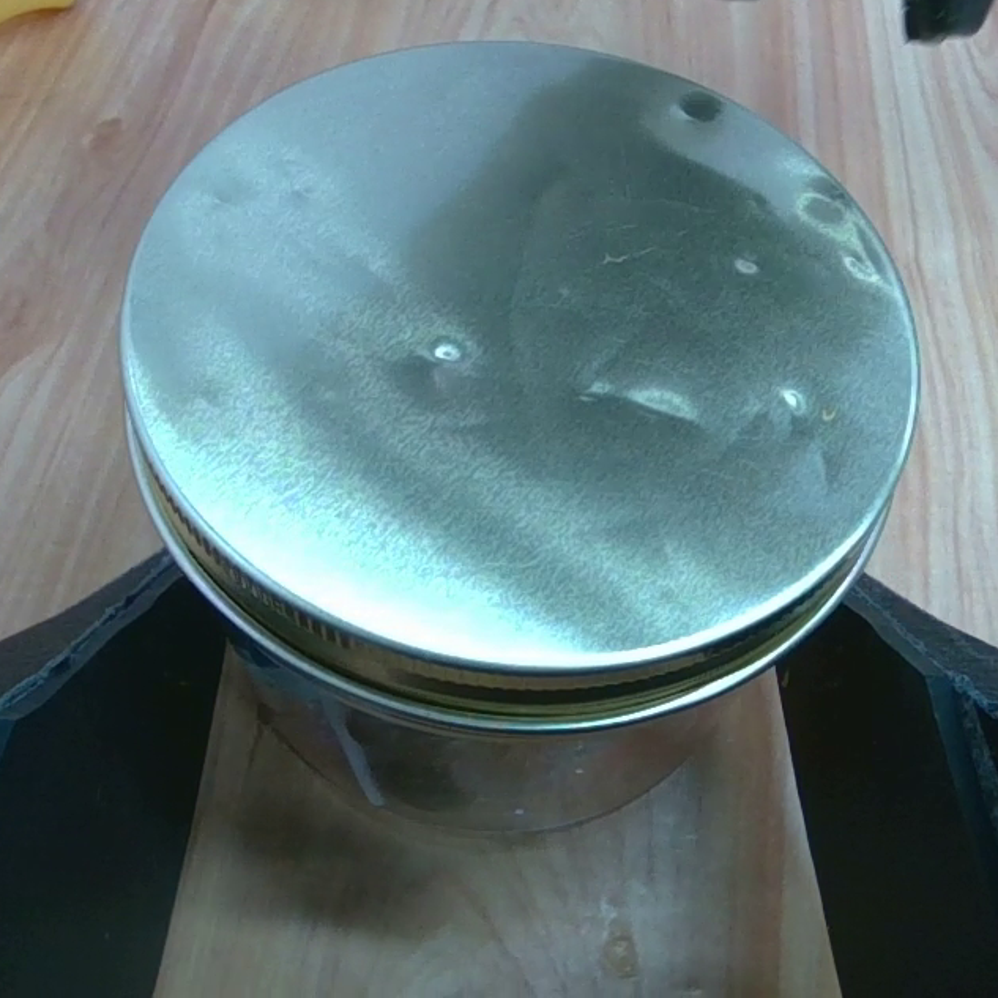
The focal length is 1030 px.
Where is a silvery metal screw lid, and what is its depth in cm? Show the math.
Location: (525, 377)
Endpoints: (126, 386), (916, 386)
Apparent size = 916 - 126 = 790 px
Real size ≈ 7.6 cm
Distance from the camera = focal length · real size / apparent size = 1030 · 7.6 / 790 = 9.9 cm
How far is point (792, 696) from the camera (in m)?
0.137
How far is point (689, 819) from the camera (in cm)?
14.4
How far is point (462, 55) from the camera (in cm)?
12.4
